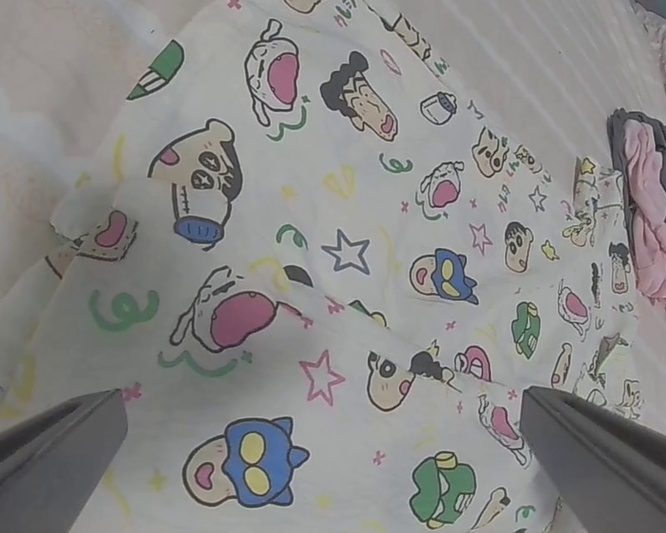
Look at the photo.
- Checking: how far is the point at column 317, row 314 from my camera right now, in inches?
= 7.9
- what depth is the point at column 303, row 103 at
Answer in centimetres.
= 22.5
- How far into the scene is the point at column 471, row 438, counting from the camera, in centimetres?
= 27.7
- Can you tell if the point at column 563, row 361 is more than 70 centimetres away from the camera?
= No.
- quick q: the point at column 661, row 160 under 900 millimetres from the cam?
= Yes.
